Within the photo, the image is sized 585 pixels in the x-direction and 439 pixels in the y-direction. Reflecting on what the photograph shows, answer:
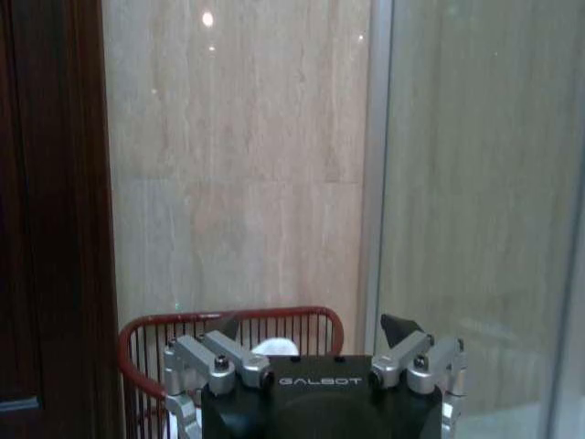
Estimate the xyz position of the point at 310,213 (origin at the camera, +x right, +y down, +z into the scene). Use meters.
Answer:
(0.026, -0.016, 0.626)

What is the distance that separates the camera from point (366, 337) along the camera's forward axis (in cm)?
65.0

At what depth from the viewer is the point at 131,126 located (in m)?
0.54

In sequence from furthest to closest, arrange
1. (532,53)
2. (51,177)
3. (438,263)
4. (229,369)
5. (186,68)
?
1. (51,177)
2. (186,68)
3. (438,263)
4. (532,53)
5. (229,369)

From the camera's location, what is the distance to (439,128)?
1.567ft

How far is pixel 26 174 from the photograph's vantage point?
596mm

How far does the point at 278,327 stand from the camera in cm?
62.0

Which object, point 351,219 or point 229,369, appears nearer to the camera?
point 229,369

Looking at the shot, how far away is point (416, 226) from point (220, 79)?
416 mm

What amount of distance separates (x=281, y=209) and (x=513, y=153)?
0.39 meters

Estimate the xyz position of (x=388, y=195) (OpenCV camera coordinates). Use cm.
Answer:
(18.6, -4.3, 61.1)

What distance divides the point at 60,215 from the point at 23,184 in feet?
0.26

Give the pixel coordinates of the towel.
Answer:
(274, 346)

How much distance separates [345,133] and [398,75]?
12.9 centimetres

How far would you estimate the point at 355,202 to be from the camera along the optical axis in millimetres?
647

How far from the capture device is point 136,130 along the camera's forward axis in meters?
0.54

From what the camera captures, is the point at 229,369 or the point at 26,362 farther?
the point at 26,362

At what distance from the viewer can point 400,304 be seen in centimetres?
58.1
